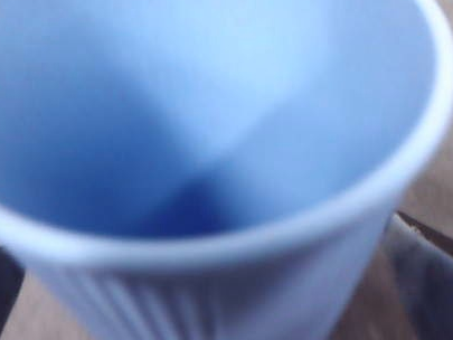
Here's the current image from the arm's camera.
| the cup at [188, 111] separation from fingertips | 3.0 centimetres |
